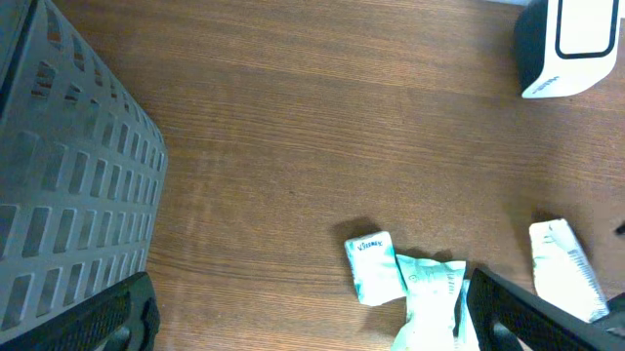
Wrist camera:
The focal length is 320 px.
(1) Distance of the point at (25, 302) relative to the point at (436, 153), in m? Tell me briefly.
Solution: The distance of the point at (436, 153) from the point at (25, 302) is about 0.413 meters.
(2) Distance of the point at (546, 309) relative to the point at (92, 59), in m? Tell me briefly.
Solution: The distance of the point at (92, 59) from the point at (546, 309) is about 0.276 meters.
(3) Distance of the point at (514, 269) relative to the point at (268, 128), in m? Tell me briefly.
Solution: The distance of the point at (268, 128) from the point at (514, 269) is about 0.358 meters.
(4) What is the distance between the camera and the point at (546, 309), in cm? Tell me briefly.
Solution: From the lens, the point at (546, 309) is about 6.8 centimeters away.
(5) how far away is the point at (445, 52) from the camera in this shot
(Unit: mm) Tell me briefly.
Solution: The point at (445, 52) appears at a camera distance of 441 millimeters.
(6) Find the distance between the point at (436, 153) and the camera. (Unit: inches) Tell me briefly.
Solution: The point at (436, 153) sits 16.3 inches from the camera.
